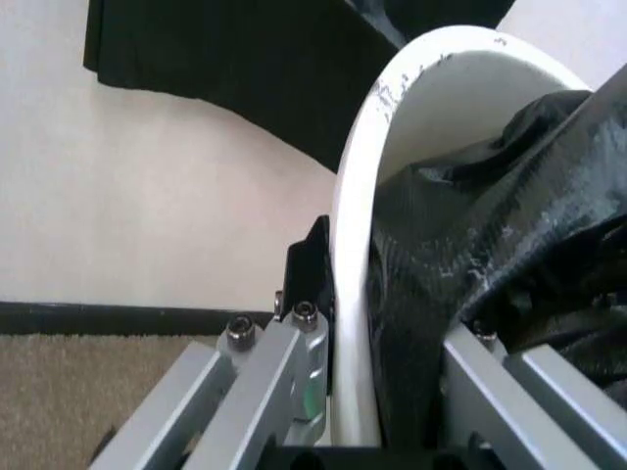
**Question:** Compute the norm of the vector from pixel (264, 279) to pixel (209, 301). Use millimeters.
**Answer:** ~94 mm

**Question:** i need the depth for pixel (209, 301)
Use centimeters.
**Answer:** ~52.5 cm

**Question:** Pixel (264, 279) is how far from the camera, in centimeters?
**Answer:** ~53.6 cm

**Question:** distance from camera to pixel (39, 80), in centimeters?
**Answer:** ~25.9 cm

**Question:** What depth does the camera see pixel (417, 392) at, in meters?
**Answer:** ~0.081 m

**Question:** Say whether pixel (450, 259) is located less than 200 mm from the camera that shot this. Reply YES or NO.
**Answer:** YES

